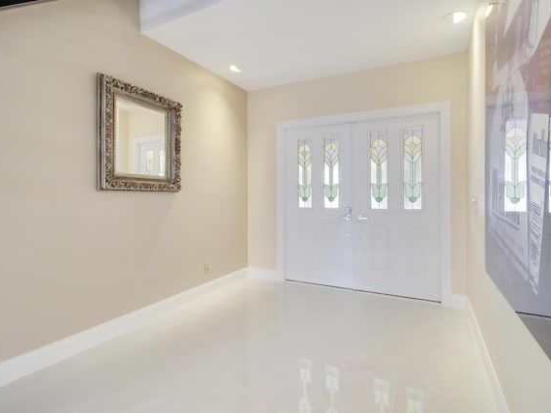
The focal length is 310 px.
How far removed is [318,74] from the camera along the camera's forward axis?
3840 millimetres

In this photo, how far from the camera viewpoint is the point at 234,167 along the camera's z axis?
4212 mm

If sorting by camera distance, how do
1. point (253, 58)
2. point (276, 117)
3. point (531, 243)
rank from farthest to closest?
point (276, 117), point (253, 58), point (531, 243)

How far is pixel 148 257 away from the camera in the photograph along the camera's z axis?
9.66 ft

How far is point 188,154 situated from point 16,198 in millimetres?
1681

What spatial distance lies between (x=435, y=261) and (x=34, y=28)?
13.4 feet

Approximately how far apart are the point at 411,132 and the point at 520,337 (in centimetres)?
266

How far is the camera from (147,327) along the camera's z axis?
110 inches

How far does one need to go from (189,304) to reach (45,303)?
56.6 inches

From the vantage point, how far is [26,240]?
205 centimetres

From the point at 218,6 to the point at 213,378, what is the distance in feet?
9.09

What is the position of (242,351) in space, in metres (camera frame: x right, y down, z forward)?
(-0.25, 1.11, 2.33)

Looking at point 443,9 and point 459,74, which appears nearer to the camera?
point 443,9

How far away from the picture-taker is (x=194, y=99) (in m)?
3.49

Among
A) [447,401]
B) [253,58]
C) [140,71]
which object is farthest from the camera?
[253,58]

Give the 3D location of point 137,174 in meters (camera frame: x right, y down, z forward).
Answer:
(-1.26, -0.29, 2.79)

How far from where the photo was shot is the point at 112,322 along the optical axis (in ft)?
8.54

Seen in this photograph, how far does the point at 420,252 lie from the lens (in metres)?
3.47

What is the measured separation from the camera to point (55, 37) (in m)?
2.19

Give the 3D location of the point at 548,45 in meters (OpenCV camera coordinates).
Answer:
(0.75, -0.44, 0.84)

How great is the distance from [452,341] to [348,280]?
151 centimetres

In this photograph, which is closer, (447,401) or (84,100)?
(447,401)
